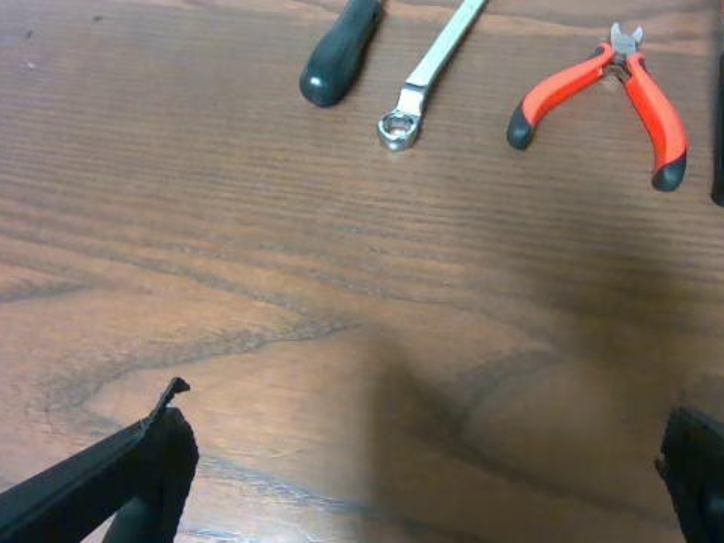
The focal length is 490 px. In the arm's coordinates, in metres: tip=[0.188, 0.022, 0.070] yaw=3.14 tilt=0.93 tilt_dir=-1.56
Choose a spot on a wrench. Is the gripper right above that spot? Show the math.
Wrench: pixel (400, 125)
Going straight down, the gripper lands at: (429, 486)
Error right in the image ≈ -0.014 m
Error up in the image ≈ 0.159 m
Image right, in the arm's axes = (cos(yaw), sin(yaw)) = (cos(3.14), sin(3.14)) = (-1.000, 0.002)
Image up, in the arm's axes = (-sin(yaw), cos(yaw)) = (-0.002, -1.000)
Move = error right × image right + error up × image up = -0.014 × (-1.000, 0.002) + 0.159 × (-0.002, -1.000) = (0.014, -0.159) m
Target = tip + move = (0.188, 0.022) + (0.014, -0.159) = (0.202, -0.137) m
Distance to move = √(0.014² + (-0.159)²) = 0.160 m
Lined up (within 0.02 m)? 0.160 ≥ 0.02, so no
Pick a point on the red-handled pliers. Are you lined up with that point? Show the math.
Red-handled pliers: pixel (617, 55)
Going straight down, the gripper lands at: (429, 486)
Error right in the image ≈ 0.097 m
Error up in the image ≈ 0.203 m
Image right, in the arm's axes = (cos(yaw), sin(yaw)) = (cos(3.14), sin(3.14)) = (-1.000, 0.002)
Image up, in the arm's axes = (-sin(yaw), cos(yaw)) = (-0.002, -1.000)
Move = error right × image right + error up × image up = 0.097 × (-1.000, 0.002) + 0.203 × (-0.002, -1.000) = (-0.097, -0.203) m
Target = tip + move = (0.188, 0.022) + (-0.097, -0.203) = (0.091, -0.181) m
Distance to move = √((-0.097)² + (-0.203)²) = 0.225 m
Lined up (within 0.02 m)? 0.225 ≥ 0.02, so no
